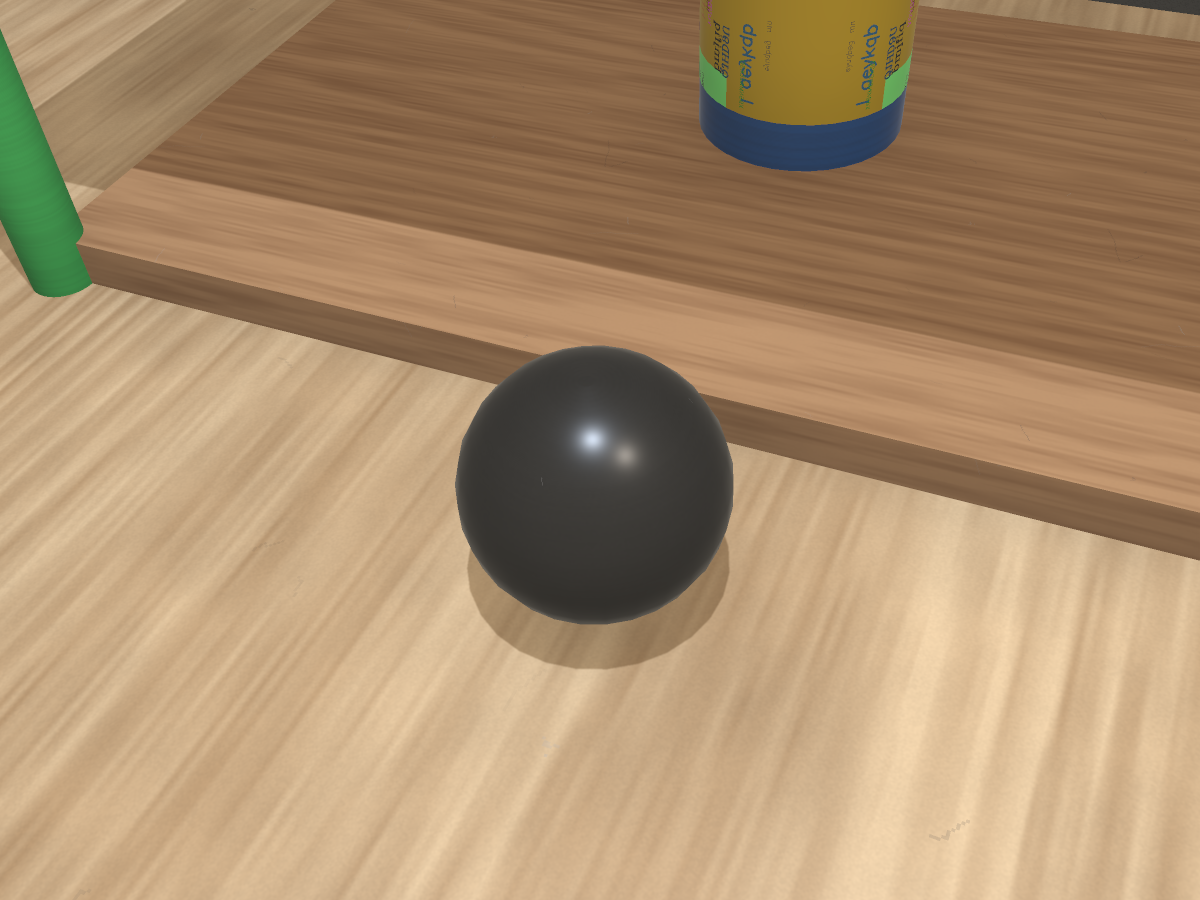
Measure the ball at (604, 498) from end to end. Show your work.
Actual size: about 5.4 cm
Opposite edges: (511, 374), (678, 596)
Size in the image = sqrt((678 - 511)^2 + (596 - 374)^2) = 278 px
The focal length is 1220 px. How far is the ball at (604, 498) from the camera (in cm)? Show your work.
Distance = focal length * actual size / size in the image = 1220 * 5.4 / 278 = 23.7 cm
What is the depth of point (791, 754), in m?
0.24
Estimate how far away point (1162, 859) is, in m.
0.22
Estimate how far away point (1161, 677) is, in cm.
24.4
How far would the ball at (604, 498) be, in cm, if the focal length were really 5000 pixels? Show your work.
Distance = focal length * actual size / size in the image = 5000 * 5.4 / 278 = 97.1 cm
